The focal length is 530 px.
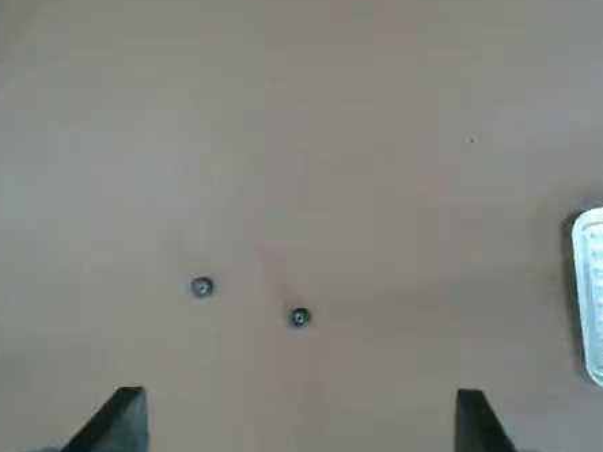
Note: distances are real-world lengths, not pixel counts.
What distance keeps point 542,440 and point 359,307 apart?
0.257m

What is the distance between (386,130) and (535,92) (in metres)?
0.168

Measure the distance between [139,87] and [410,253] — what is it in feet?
1.123

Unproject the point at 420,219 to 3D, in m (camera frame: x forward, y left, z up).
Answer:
(0.567, -0.130, 0.007)

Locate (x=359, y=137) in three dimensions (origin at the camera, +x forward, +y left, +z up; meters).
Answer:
(0.566, -0.063, 0.095)

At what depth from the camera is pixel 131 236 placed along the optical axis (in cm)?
58.1

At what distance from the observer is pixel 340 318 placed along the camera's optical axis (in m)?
0.576

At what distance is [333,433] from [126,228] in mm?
319

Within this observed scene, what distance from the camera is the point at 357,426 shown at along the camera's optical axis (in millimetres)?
581

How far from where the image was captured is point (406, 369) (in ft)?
1.889

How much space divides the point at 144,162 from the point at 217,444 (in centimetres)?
32.0

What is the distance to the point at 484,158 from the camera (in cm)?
56.1

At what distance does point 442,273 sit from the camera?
56.9 centimetres

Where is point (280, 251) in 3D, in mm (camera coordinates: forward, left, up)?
(575, 22, -28)

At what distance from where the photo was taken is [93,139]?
0.577 m

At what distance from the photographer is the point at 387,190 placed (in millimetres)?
567

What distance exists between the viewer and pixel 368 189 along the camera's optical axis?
568mm

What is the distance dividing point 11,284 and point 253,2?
40.2cm
